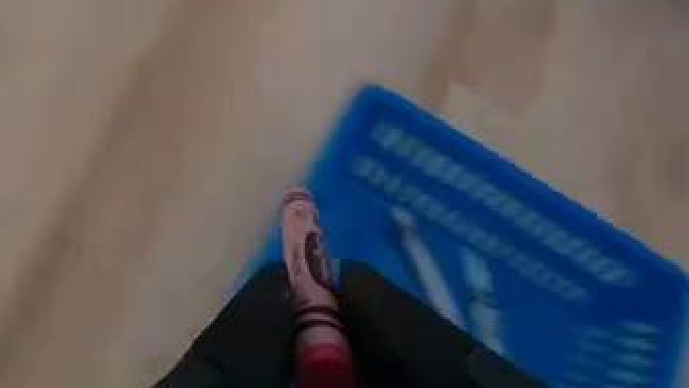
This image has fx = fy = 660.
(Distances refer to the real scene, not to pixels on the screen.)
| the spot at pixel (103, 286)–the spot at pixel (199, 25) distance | 13.2 centimetres |
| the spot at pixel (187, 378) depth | 6.5 centimetres |
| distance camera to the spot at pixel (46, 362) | 23.7 centimetres |
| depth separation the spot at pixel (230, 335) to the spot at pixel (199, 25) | 23.2 centimetres |
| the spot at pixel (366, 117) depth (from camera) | 26.5 centimetres |
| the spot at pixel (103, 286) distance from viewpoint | 25.3 centimetres |
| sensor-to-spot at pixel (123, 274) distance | 25.7 centimetres |
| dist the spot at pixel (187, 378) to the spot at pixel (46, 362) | 20.2 centimetres |
